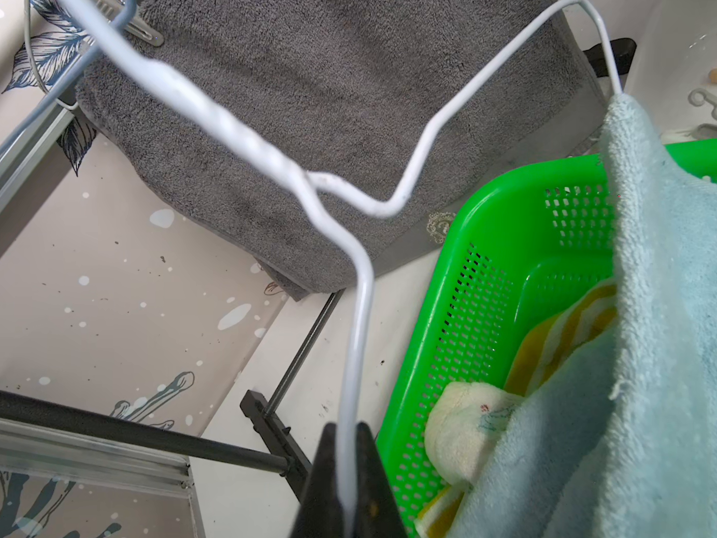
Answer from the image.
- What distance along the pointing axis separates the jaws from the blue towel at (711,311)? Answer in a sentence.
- The remaining forward travel before the fingers are even with the blue towel at (711,311) is 92 millimetres.
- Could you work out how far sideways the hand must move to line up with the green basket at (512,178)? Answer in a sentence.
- The lateral shift required before the jaws line up with the green basket at (512,178) is 149 millimetres right.
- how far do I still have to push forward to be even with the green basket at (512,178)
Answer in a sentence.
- Looking down the gripper's axis, the fingertips are behind the green basket at (512,178) by 237 millimetres.
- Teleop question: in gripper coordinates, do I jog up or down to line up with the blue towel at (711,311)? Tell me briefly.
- The gripper should go down.
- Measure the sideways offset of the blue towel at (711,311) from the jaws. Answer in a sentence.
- The off-center distance of the blue towel at (711,311) from the gripper centerline is 202 millimetres right.
